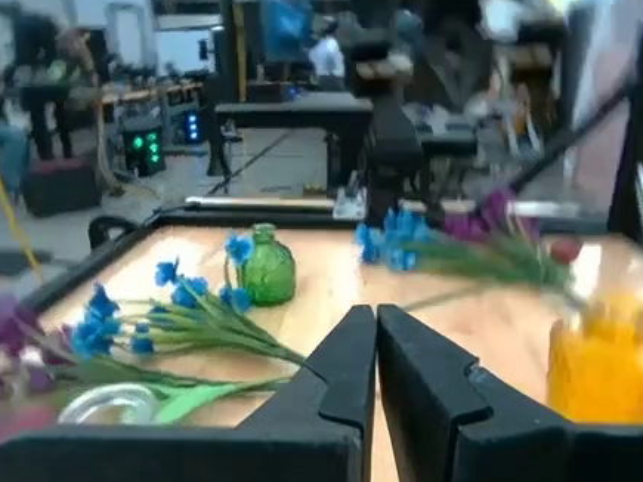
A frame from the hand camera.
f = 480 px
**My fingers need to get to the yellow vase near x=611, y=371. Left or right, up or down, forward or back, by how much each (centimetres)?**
16.0 cm right, 11.2 cm down, 15.1 cm forward

